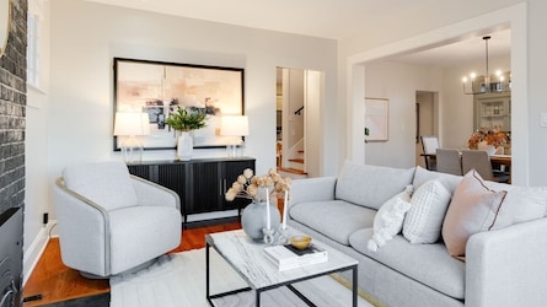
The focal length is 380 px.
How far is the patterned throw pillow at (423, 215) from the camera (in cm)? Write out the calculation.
Endpoints: (435, 178), (418, 244)
Physical span ≈ 39.7 cm
Apparent span = sqrt((435 - 418)^2 + (244 - 178)^2) = 68 px
Depth = focal length * physical span / apparent span = 380 * 39.7 / 68 = 221.9 cm
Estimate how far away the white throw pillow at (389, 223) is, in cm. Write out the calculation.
Endpoints: (411, 186), (369, 250)
Physical span ≈ 46.6 cm
Apparent span = sqrt((411 - 369)^2 + (250 - 186)^2) = 77 px
Depth = focal length * physical span / apparent span = 380 * 46.6 / 77 = 230.0 cm
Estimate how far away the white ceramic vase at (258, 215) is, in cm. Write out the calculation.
Endpoints: (260, 187), (260, 242)
Physical span ≈ 33.4 cm
Apparent span = 242 - 187 = 55 px
Depth = focal length * physical span / apparent span = 380 * 33.4 / 55 = 230.8 cm
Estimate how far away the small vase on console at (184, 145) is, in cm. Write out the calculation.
Endpoints: (185, 131), (184, 160)
Physical span ≈ 33.6 cm
Apparent span = sqrt((185 - 184)^2 + (160 - 131)^2) = 29 px
Depth = focal length * physical span / apparent span = 380 * 33.6 / 29 = 440.3 cm
